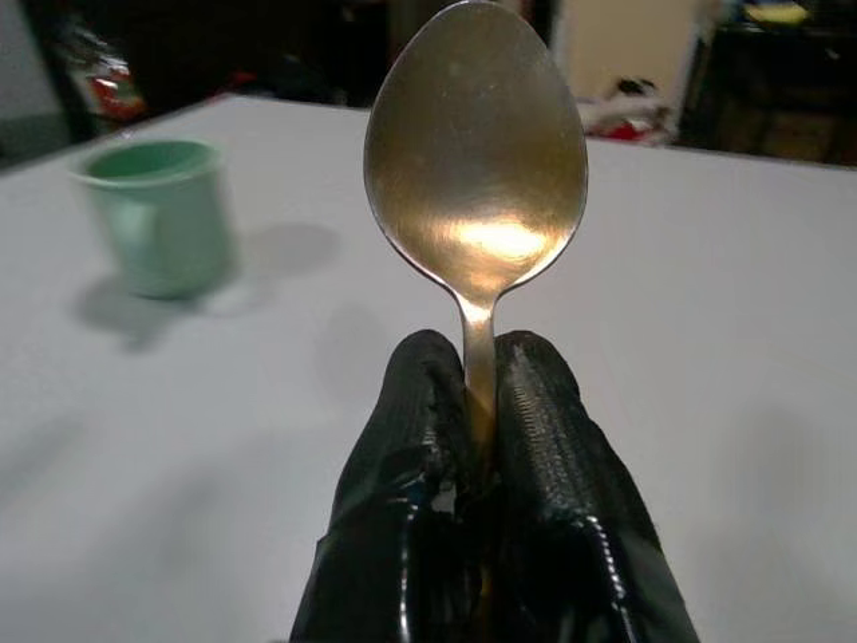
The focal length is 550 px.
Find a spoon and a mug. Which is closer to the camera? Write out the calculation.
Spoon: pixel (474, 154), depth ≈ 11.5 cm
Mug: pixel (153, 190), depth ≈ 29.7 cm
Compare the depths: 11.5 < 29.7
Answer: spoon
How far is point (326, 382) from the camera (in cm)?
28.6
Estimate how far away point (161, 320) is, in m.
0.328
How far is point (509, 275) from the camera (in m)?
0.113
